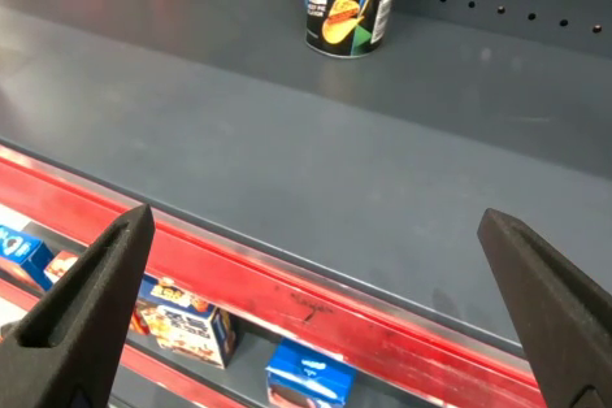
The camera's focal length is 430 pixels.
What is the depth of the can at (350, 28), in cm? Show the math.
Actual size ~ 6.9 cm
Edge pixels: (307, 28), (385, 28)
Size in pixels = 385 - 307 = 78 px
Depth = focal length * actual size / size in pixels = 430 * 6.9 / 78 = 38.0 cm
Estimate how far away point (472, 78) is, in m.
0.373
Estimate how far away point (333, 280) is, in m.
0.256
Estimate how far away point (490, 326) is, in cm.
23.7
